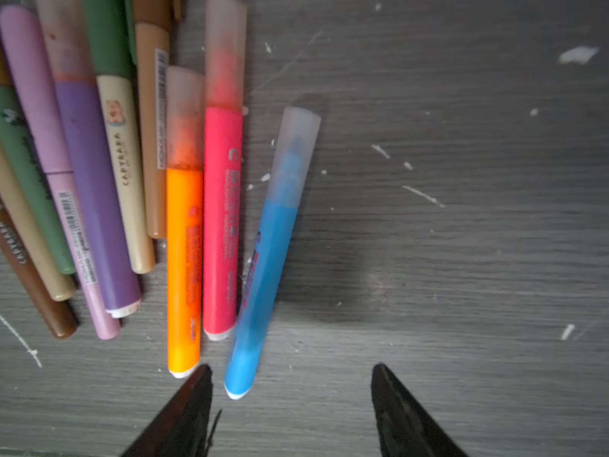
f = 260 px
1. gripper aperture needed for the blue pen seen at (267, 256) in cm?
1.4 cm
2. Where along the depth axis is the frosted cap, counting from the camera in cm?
10.3 cm
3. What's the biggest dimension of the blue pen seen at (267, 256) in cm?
12.9 cm
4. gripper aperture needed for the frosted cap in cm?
1.5 cm
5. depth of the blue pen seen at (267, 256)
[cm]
11.1 cm
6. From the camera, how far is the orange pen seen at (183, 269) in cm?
11.3 cm
